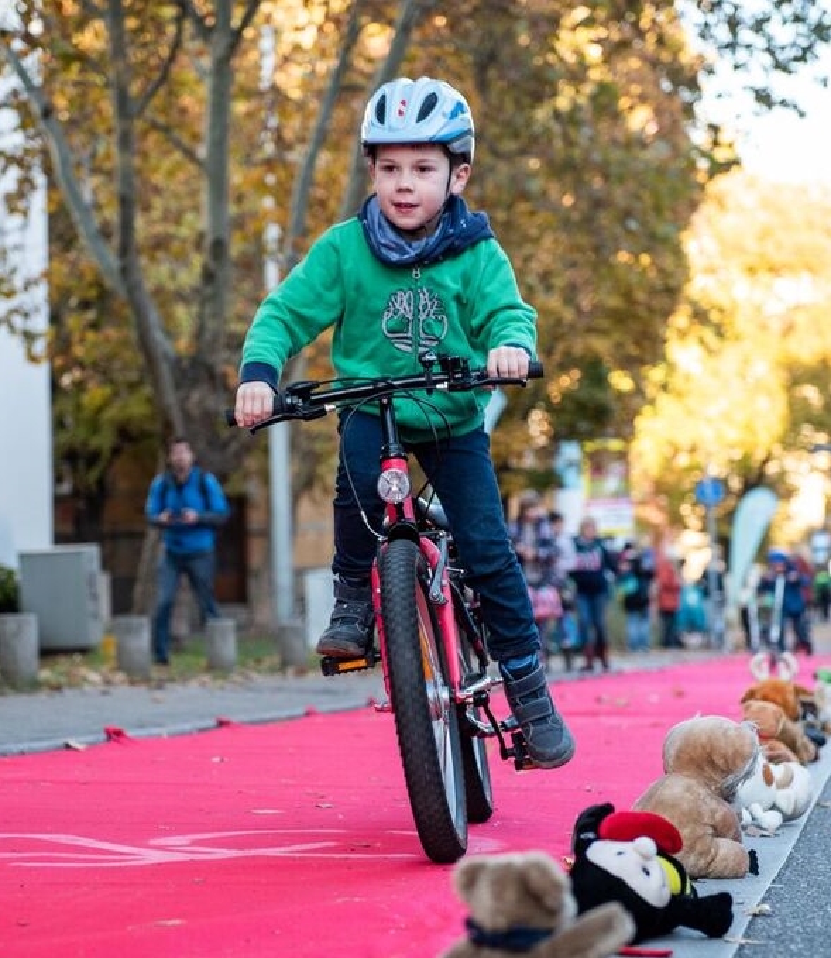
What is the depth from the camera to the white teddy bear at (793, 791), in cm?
729.7
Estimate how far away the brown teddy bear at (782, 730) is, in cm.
850.8
